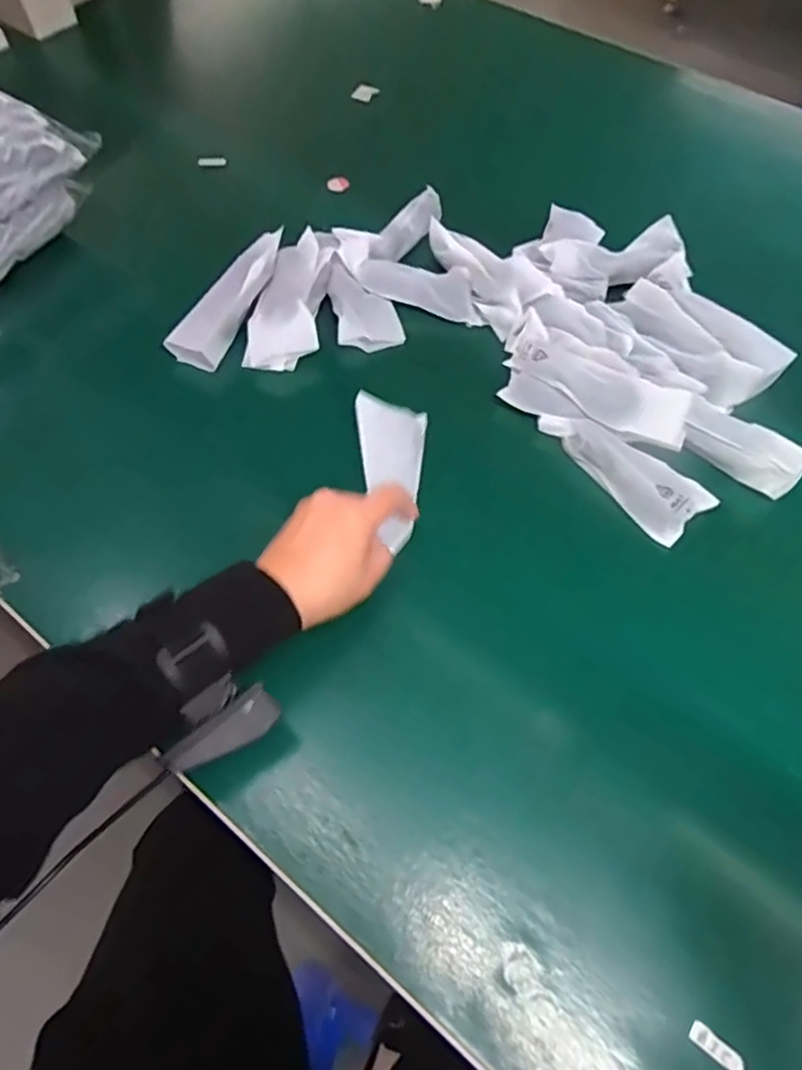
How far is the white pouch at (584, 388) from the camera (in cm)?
53.8
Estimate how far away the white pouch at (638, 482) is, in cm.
52.3
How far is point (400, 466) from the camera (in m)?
0.506
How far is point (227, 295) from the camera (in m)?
0.588
